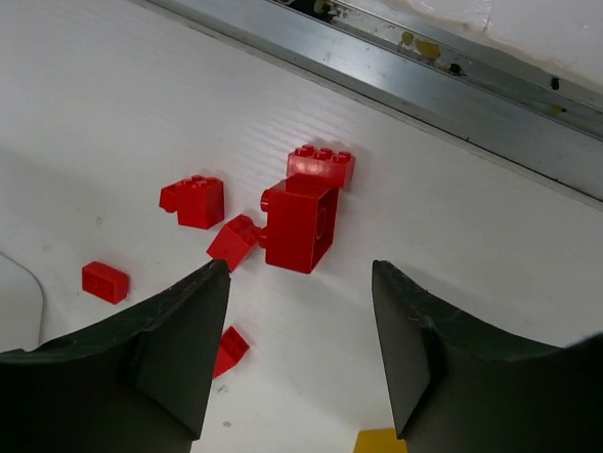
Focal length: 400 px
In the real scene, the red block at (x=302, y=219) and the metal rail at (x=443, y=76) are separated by 79 millimetres, point to point.
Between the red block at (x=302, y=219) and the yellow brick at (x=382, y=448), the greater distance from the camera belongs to the yellow brick.
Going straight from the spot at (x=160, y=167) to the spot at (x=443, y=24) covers 141 millimetres.
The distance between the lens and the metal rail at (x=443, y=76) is 154 millimetres.
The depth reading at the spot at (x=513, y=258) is 156 millimetres.
